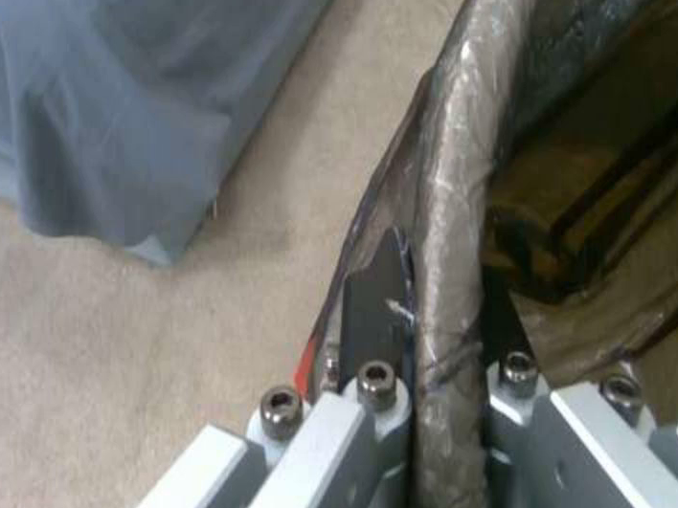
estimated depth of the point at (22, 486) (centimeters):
50.2
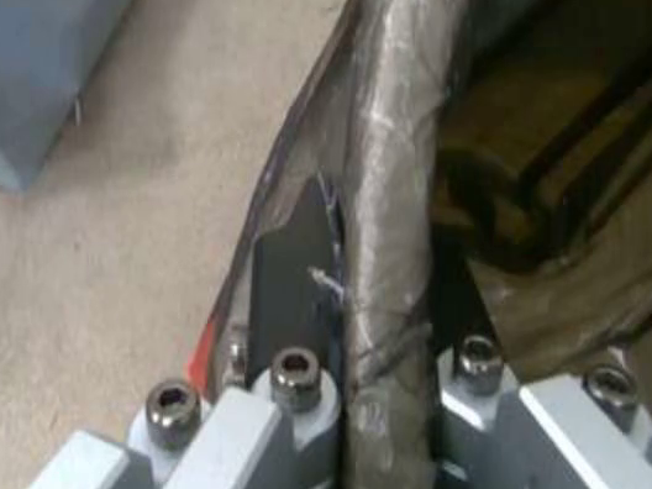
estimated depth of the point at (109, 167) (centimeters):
57.8
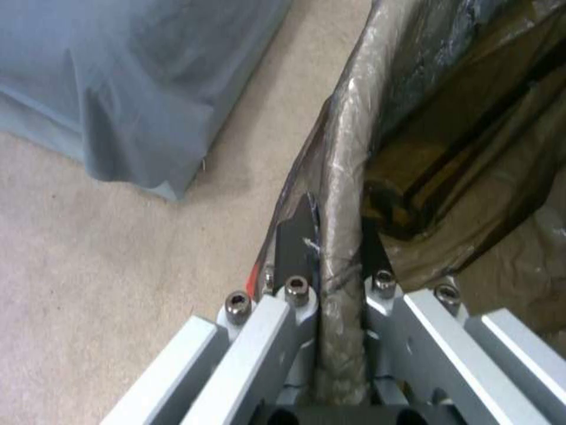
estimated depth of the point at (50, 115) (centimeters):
42.6
